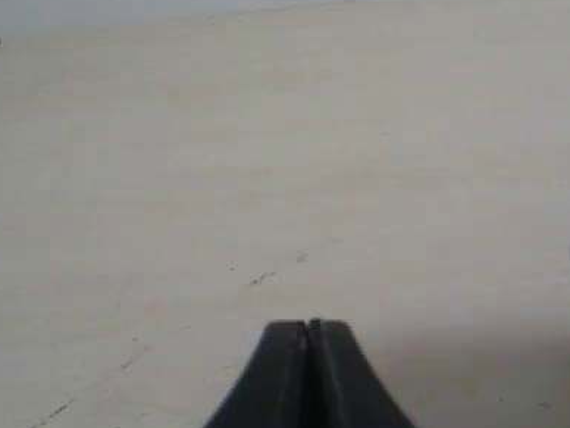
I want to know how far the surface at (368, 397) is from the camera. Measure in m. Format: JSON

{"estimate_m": 0.091}

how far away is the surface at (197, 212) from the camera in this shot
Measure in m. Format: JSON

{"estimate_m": 0.435}

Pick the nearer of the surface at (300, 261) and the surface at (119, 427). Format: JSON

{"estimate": "surface at (119, 427)"}

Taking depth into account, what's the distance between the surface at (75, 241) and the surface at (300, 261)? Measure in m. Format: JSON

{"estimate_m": 0.135}

